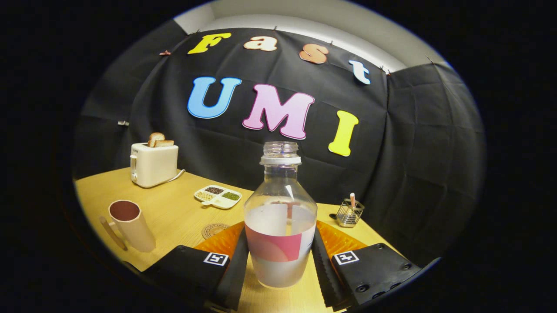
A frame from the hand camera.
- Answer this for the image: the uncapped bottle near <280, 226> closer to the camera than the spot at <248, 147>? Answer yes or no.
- yes
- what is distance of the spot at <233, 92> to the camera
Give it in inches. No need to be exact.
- Its depth is about 26 inches.
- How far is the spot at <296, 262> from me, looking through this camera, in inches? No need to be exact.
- Its depth is about 4 inches.
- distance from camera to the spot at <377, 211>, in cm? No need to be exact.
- Looks like 71 centimetres.
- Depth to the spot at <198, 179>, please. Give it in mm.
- I'd estimate 561 millimetres.
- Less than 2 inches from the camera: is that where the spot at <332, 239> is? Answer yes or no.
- no
